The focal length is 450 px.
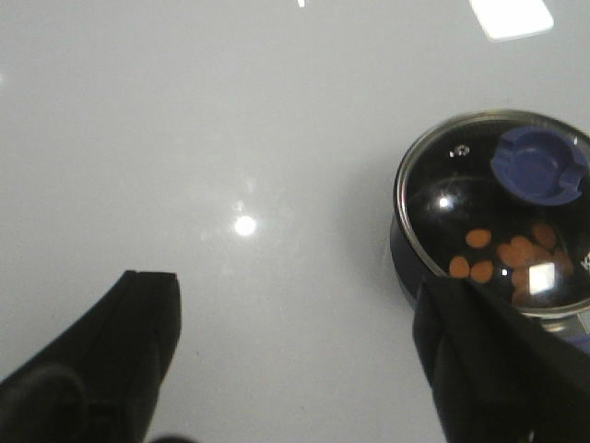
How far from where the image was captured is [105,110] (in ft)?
1.78

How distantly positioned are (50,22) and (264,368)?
1.813 ft

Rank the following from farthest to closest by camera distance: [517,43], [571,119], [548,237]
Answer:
[517,43]
[571,119]
[548,237]

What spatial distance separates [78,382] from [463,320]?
7.4 cm

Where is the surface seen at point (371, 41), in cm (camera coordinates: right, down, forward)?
(9.5, -20.0, 56.9)

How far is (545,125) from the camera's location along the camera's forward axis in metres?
0.37

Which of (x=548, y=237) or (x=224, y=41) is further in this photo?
(x=224, y=41)

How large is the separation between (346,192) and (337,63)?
7.27 inches

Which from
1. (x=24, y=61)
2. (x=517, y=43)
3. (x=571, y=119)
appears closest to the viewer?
(x=571, y=119)

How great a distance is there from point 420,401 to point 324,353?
0.08 m

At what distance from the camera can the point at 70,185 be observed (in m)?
0.49

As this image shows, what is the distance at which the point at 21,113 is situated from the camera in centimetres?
54.8

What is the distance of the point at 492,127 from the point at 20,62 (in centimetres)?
57.7

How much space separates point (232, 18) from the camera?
0.60 metres

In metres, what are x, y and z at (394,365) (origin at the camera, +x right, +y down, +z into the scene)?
(0.081, 0.136, 0.377)

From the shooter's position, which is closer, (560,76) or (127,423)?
(127,423)

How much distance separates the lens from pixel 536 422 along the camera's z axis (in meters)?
0.07

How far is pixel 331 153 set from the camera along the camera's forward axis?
1.603 ft

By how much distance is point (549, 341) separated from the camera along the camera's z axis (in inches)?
3.33

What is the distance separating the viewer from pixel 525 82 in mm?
520

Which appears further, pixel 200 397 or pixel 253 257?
pixel 253 257

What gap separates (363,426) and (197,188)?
0.27 metres

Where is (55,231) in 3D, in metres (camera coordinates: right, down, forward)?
(-0.243, 0.030, 0.462)
